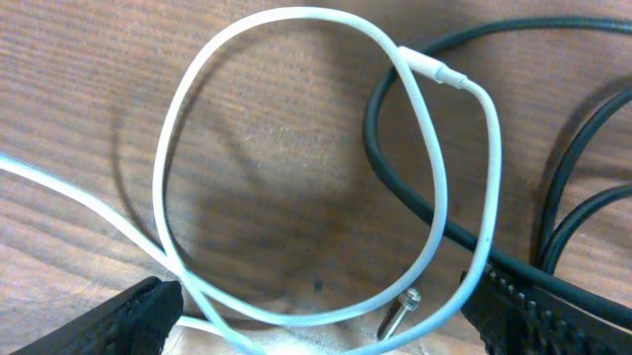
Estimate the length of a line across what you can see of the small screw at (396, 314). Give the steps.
Actual span: about 2.2 cm
Opposite edges: (377, 336), (417, 291)
Span in the image = sqrt((417 - 377)^2 + (336 - 291)^2) = 60 px
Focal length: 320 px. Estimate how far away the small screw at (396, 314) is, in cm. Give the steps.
Distance from the camera = focal length * actual span / span in the image = 320 * 2.2 / 60 = 11.7 cm
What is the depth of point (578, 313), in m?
0.067
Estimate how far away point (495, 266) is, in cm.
10.5
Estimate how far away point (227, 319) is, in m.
0.117
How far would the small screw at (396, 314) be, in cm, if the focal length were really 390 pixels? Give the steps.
Distance from the camera = focal length * actual span / span in the image = 390 * 2.2 / 60 = 14.3 cm
